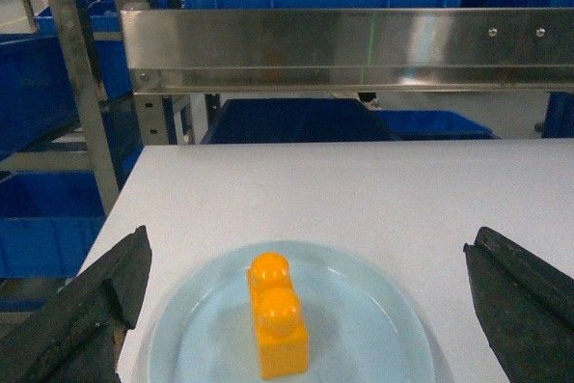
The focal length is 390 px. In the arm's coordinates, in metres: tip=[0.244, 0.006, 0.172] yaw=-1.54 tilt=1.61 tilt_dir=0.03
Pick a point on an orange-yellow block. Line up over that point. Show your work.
Orange-yellow block: at (277, 328)
Where the gripper would land: below the picture
Offset right in the picture ≈ -0.009 m
Offset up in the picture ≈ 0.080 m
Picture right, in the arm's axes = (cos(yaw), sin(yaw)) = (cos(-1.54), sin(-1.54)) = (0.031, -1.000)
Picture up, in the arm's axes = (-sin(yaw), cos(yaw)) = (1.000, 0.031)
Move = offset right × picture right + offset up × picture up = -0.009 × (0.031, -1.000) + 0.080 × (1.000, 0.031) = (0.080, 0.011) m
New position = tip + move = (0.244, 0.006) + (0.080, 0.011) = (0.324, 0.017) m
Length of the move = √(0.080² + 0.011²) = 0.081 m
Lined up before the move (within 0.02 m)? 0.081 ≥ 0.02, so no
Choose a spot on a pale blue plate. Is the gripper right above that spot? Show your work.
Pale blue plate: at (371, 326)
Where the gripper would land: below the picture
Offset right in the picture ≈ 0.060 m
Offset up in the picture ≈ 0.114 m
Picture right, in the arm's axes = (cos(yaw), sin(yaw)) = (cos(-1.54), sin(-1.54)) = (0.031, -1.000)
Picture up, in the arm's axes = (-sin(yaw), cos(yaw)) = (1.000, 0.031)
Move = offset right × picture right + offset up × picture up = 0.060 × (0.031, -1.000) + 0.114 × (1.000, 0.031) = (0.116, -0.056) m
New position = tip + move = (0.244, 0.006) + (0.116, -0.056) = (0.360, -0.050) m
Length of the move = √(0.116² + (-0.056)²) = 0.129 m
Lined up (within 0.02 m)? 0.129 ≥ 0.02, so no
